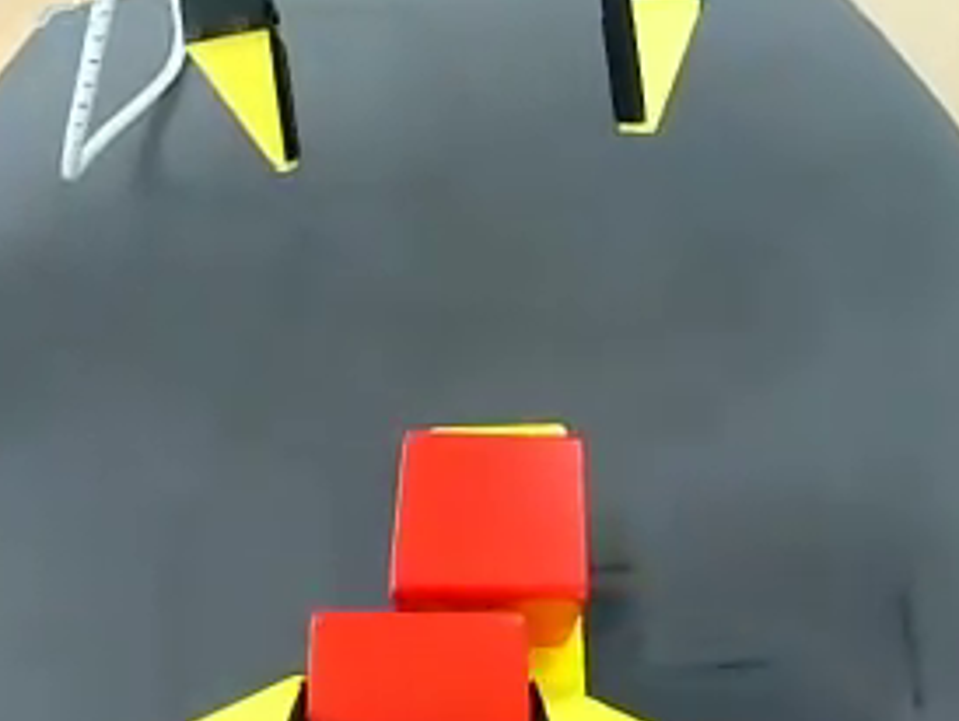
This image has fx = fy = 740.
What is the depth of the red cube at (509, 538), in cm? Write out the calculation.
True span ≈ 3.0 cm
Opposite edges: (398, 535), (587, 541)
Span in the image = √((587 − 398)² + (541 − 535)²) = 189 px
Depth = focal length × true span / span in the image = 740 × 3.0 / 189 = 11.7 cm
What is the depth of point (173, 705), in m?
0.21
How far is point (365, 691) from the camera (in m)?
0.10
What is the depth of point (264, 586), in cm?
23.3
